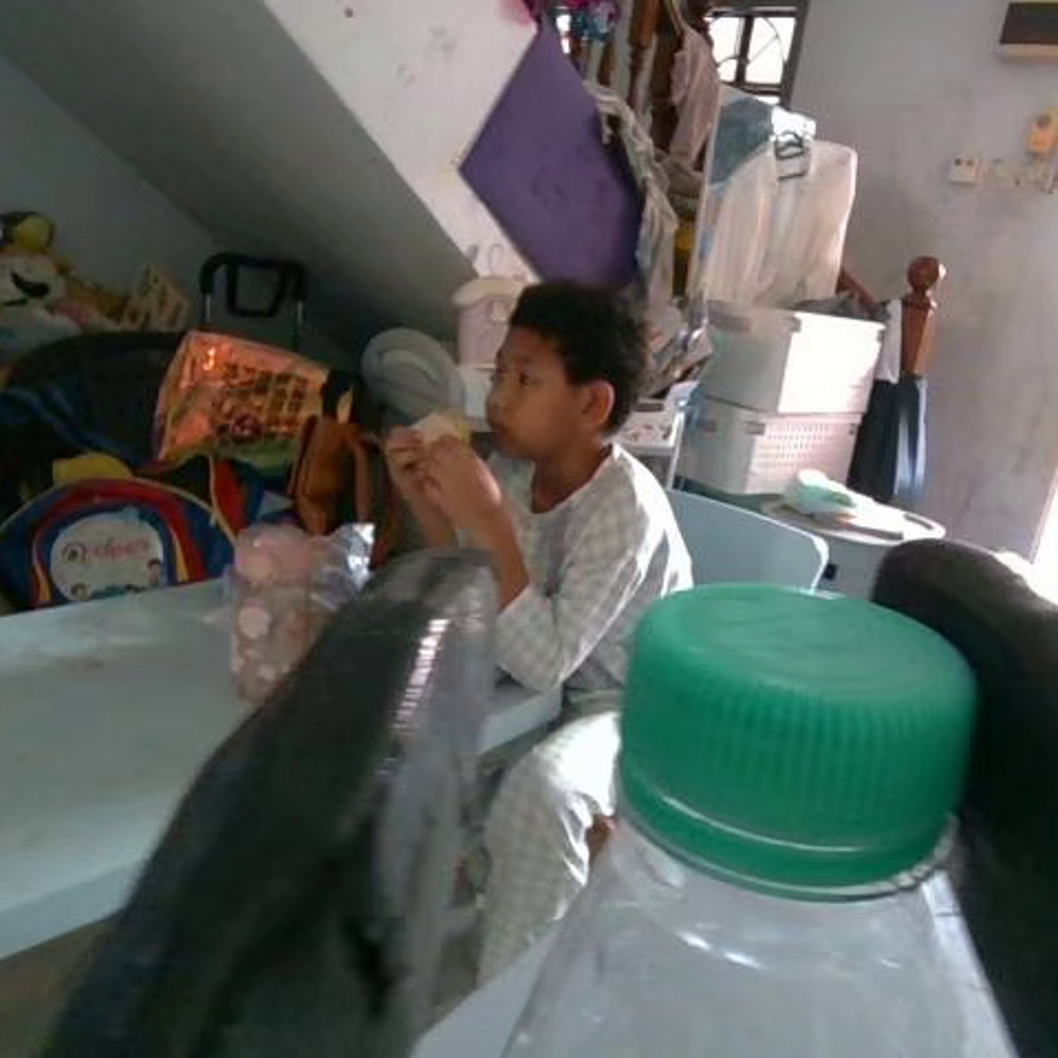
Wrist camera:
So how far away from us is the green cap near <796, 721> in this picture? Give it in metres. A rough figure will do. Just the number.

0.07

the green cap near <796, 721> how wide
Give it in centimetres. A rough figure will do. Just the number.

3

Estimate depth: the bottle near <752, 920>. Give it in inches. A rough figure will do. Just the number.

3

